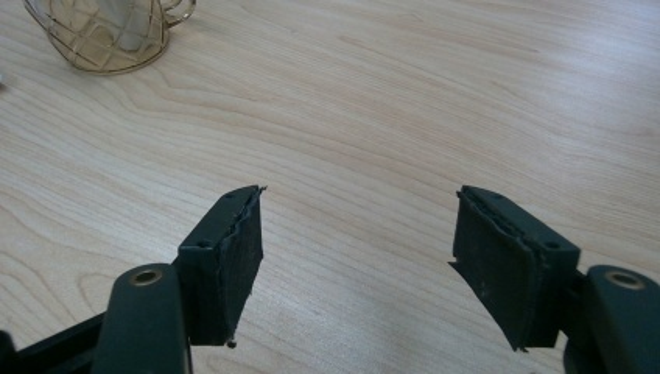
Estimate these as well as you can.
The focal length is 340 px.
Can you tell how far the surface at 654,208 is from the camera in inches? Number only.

6.9

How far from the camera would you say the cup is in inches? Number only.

8.2

